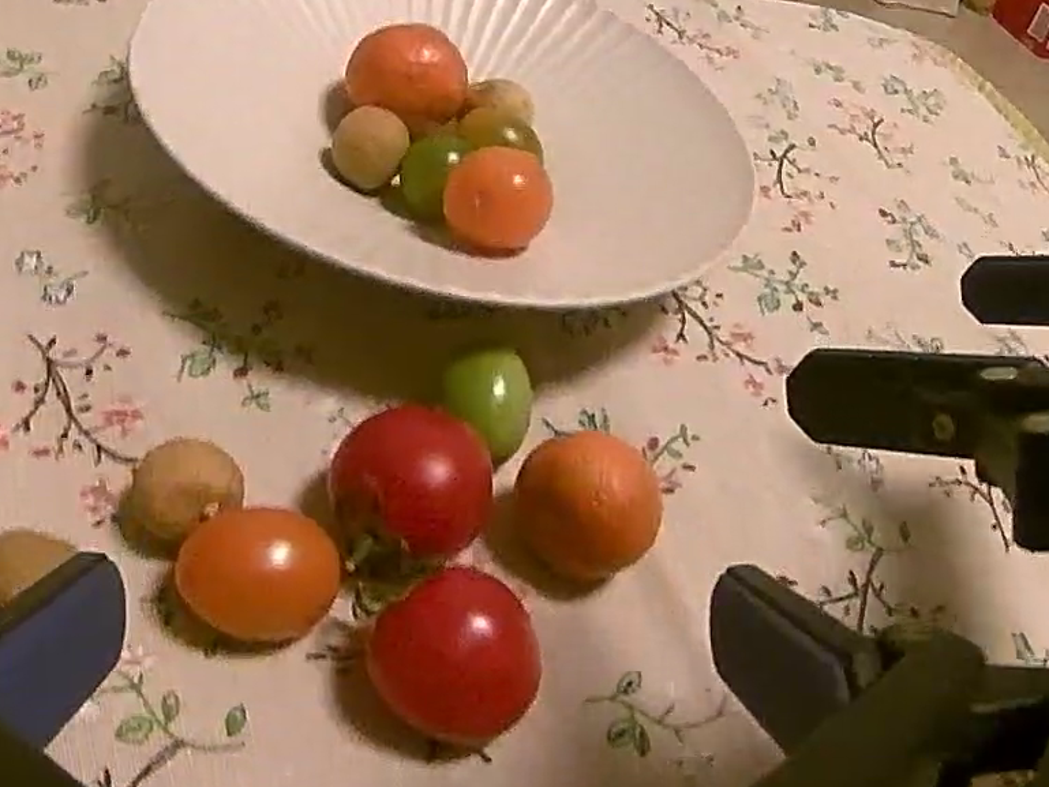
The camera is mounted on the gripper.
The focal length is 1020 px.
- Moving the orange tomato at (255, 573) the greatest distance sideways to touch a side border, which border, right or left, would it touch?
a: right
b: left
- a
- If the orange tomato at (255, 573) stays put and the green fruit at (487, 398) is nudged sideways toward it, is the green fruit at (487, 398) nudged left or right?
a: left
b: right
- a
- After a quarter turn clockwise of the image, which of the green fruit at (487, 398) or the orange tomato at (255, 573) lies closer to the left edge?
a: the orange tomato
b: the green fruit
- a
- Swinging the camera left or right would put the white ribbed plate at (246, 62) farther from the centre of view. Which is it?
a: right
b: left
- a
